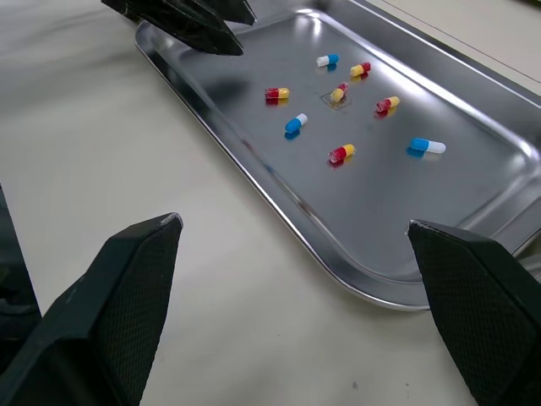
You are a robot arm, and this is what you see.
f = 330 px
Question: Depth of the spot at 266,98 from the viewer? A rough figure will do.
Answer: roughly 25 centimeters

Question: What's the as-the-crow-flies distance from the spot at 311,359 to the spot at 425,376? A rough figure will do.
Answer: roughly 5 centimeters

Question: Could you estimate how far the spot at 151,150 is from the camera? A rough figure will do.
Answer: roughly 22 centimeters

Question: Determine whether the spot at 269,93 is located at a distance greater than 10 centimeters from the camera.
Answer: yes

